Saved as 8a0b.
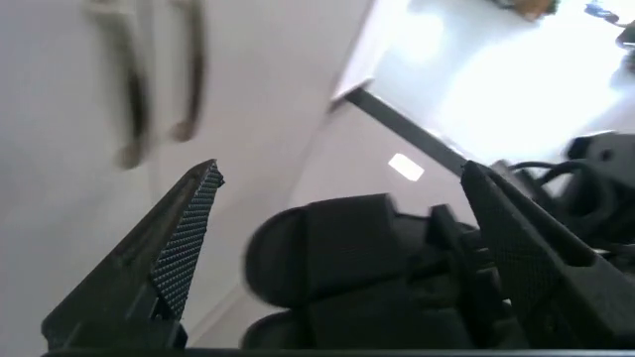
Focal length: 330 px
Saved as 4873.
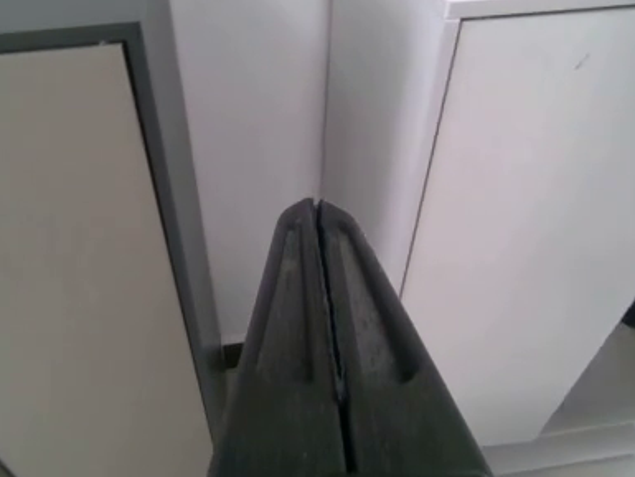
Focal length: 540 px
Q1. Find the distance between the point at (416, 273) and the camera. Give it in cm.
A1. 48.6

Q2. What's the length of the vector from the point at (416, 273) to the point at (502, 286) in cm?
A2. 9.2

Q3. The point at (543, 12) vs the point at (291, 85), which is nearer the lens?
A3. point at (543, 12)

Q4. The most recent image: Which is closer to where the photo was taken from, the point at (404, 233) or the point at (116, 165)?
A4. point at (116, 165)

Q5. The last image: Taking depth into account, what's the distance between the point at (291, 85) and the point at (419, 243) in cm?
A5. 27.9

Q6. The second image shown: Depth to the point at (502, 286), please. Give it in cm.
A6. 51.8

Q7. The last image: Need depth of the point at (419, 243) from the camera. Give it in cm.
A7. 46.4

